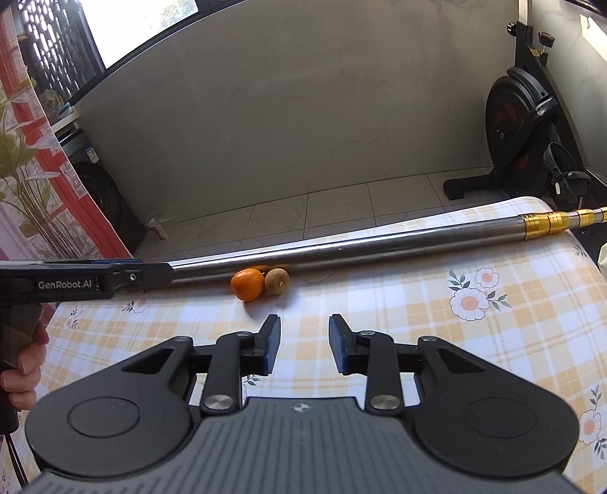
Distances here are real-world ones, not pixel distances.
Q: From the spot at pixel [451, 163], how far is the spot at pixel [205, 208]? No need to be exact.
A: 1.32 m
Q: Compute the depth of the spot at pixel [180, 32] in camera coordinates. No need to be exact.
A: 0.87 m
Q: I'd like the distance from the camera to the spot at pixel [451, 163]. No need to be exact.
A: 1.19 m
Q: Pick the nearer of the spot at pixel [279, 108] and the spot at pixel [205, 208].
A: the spot at pixel [279, 108]
Q: At what distance from the camera does the spot at pixel [392, 179] appear? No need to be exact.
A: 1.29 m
Q: Could you estimate how far the spot at pixel [379, 20] is from the camera? No need to be exact.
A: 0.81 m
Q: From the camera, how far is the spot at pixel [342, 220]? No need to be exact.
A: 1.19 m
